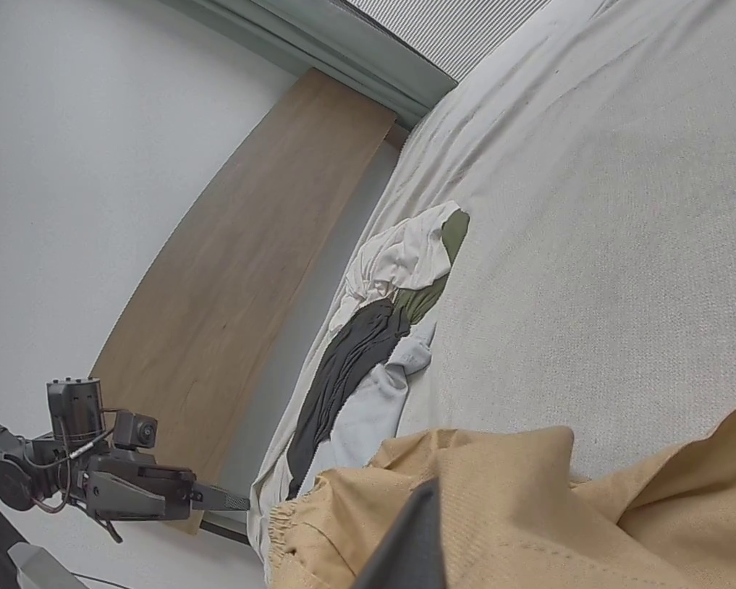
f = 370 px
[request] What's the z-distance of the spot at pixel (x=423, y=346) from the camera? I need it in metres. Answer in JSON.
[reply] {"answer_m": 0.438}
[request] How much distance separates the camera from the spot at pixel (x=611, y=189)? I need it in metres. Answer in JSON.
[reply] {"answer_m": 0.265}
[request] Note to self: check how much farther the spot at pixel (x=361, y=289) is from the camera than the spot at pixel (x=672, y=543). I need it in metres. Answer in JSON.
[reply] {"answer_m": 0.556}
